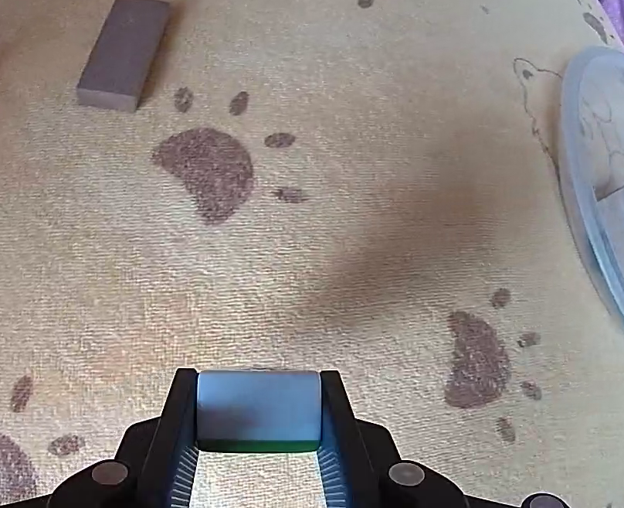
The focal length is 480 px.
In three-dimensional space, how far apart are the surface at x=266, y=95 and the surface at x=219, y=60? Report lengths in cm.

2.9 centimeters

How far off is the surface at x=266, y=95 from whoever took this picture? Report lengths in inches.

8.4 inches

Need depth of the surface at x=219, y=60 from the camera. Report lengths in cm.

21.1 centimeters

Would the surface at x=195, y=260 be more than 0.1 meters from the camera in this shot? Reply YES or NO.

YES

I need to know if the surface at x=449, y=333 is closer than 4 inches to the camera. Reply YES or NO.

NO

